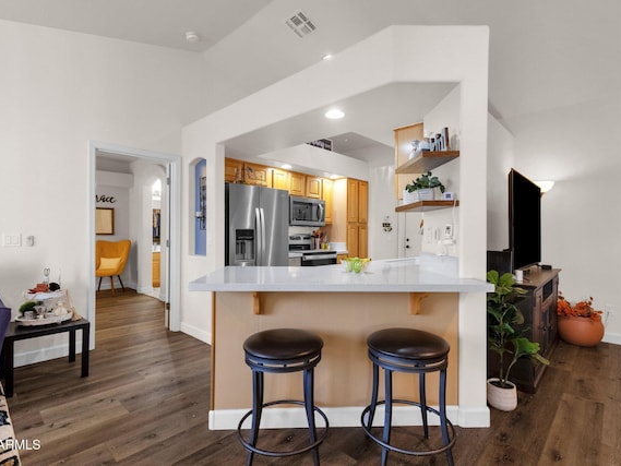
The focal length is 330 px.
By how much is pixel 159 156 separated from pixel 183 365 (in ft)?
7.39

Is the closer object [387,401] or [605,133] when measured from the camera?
[387,401]

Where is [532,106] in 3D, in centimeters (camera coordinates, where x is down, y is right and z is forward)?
(-145, 254, 377)

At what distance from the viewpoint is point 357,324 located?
207cm

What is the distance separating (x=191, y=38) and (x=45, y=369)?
139 inches

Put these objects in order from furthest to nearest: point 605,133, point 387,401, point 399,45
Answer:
point 605,133, point 399,45, point 387,401

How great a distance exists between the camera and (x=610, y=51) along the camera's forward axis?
2.92 m

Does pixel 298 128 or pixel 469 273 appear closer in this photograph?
pixel 469 273

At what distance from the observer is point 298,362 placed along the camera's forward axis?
158 cm

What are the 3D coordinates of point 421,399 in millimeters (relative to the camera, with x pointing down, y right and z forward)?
(893, 595, 1759)

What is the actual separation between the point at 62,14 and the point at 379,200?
4.88m

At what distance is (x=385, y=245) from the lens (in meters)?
5.99

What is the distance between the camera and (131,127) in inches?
139

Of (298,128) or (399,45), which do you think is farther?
(298,128)

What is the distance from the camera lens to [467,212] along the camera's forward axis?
2.01 metres

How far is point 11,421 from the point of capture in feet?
6.68

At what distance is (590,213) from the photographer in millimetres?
3636

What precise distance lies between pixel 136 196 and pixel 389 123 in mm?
5641

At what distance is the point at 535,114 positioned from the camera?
3890 millimetres

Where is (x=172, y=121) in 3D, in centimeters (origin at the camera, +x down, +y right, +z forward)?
(-129, -160, 382)

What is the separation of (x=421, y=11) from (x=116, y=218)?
658 centimetres

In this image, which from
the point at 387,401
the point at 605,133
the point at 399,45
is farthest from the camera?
the point at 605,133

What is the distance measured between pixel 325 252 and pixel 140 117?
312 centimetres
